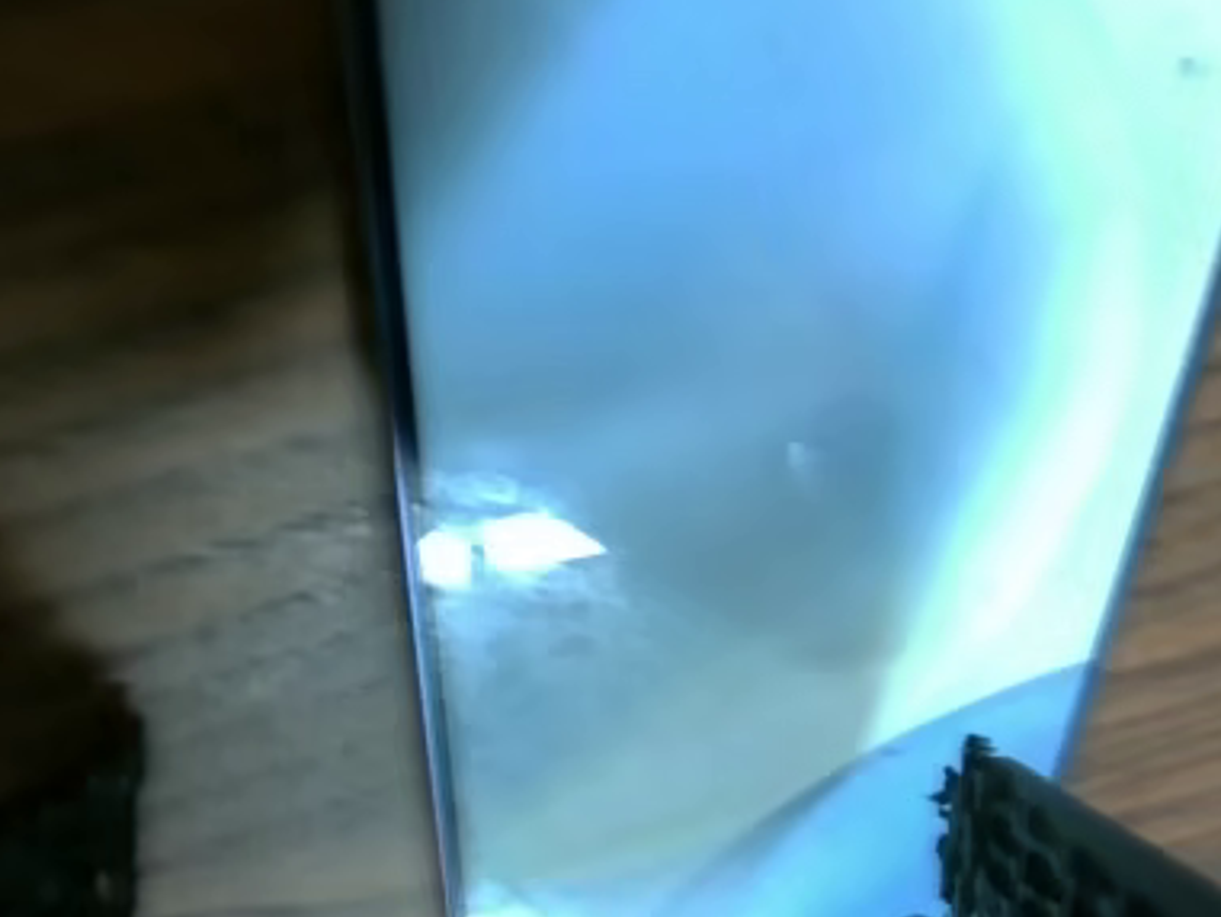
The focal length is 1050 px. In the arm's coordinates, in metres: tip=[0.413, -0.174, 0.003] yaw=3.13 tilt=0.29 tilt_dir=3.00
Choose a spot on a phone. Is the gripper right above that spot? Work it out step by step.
Phone: pixel (815, 110)
Spot straight below the gripper: (522, 749)
Gap right in the image ≈ 0.022 m
Gap up in the image ≈ 0.059 m
Image right, in the arm's axes = (cos(yaw), sin(yaw)) = (cos(3.13), sin(3.13)) = (-1.000, 0.012)
Image up, in the arm's axes = (-sin(yaw), cos(yaw)) = (-0.012, -1.000)
Move = gap right × image right + gap up × image up = 0.022 × (-1.000, 0.012) + 0.059 × (-0.012, -1.000) = (-0.023, -0.059) m
Goal = tip + move = (0.413, -0.174) + (-0.023, -0.059) = (0.390, -0.233) m
Distance to move = √((-0.023)² + (-0.059)²) = 0.063 m
Lined up (within 0.02 m)? 0.063 ≥ 0.02, so no
